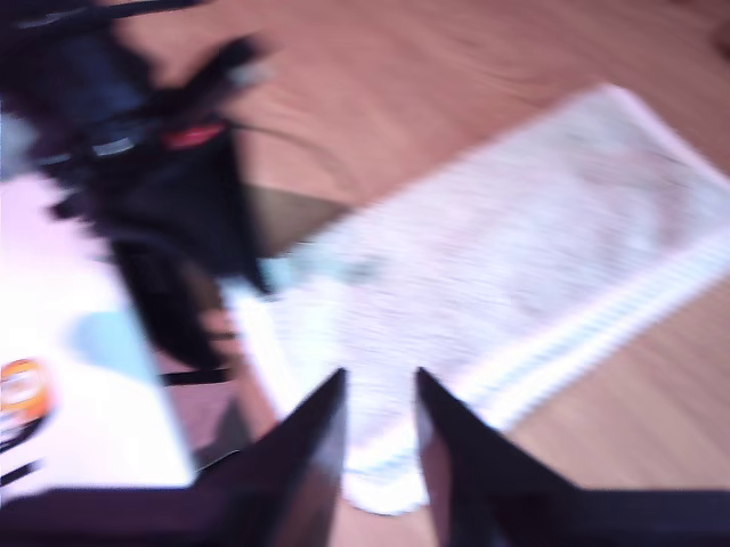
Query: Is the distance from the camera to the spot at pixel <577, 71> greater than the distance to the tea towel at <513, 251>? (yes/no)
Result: yes
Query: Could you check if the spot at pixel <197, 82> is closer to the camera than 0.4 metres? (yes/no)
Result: yes
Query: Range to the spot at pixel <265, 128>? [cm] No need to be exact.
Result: 37 centimetres
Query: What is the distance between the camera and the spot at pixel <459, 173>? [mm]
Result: 333 millimetres
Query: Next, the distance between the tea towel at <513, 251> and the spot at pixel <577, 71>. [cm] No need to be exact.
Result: 19 centimetres
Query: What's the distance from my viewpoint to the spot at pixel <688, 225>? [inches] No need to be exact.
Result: 12 inches
